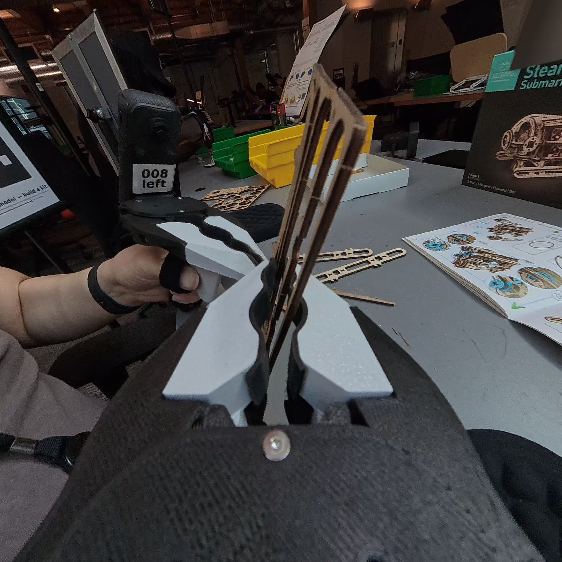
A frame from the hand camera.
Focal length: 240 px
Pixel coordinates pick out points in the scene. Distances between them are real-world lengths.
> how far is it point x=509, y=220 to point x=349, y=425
Approx. 0.384 m.
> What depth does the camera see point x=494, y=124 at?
Approx. 0.342 m.
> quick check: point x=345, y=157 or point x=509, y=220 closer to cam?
Point x=345, y=157.
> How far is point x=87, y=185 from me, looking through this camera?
Approx. 1.085 m.
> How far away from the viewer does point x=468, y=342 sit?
Approx. 0.190 m.
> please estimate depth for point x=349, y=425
Approx. 0.057 m.
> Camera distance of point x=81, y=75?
Approx. 0.593 m.
